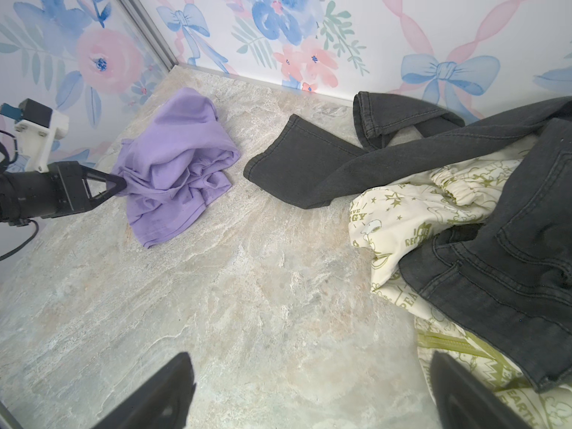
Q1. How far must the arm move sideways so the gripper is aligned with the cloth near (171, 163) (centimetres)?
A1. 23.6 centimetres to the left or so.

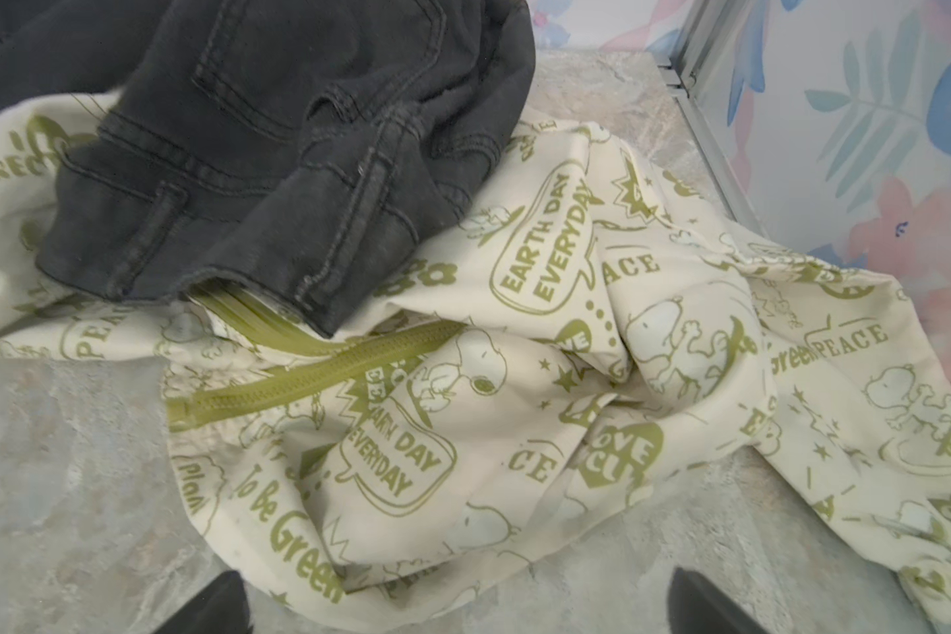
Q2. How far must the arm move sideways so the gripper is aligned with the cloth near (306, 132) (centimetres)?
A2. 6.8 centimetres to the left or so.

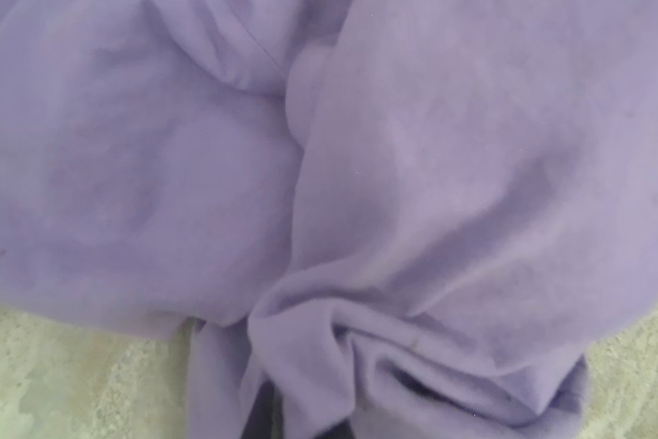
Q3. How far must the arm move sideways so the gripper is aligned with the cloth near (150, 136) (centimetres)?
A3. 4.5 centimetres to the left or so.

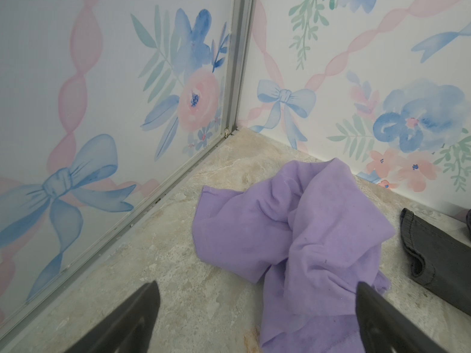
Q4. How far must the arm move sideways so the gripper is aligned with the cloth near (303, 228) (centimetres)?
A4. 5.7 centimetres to the right or so.

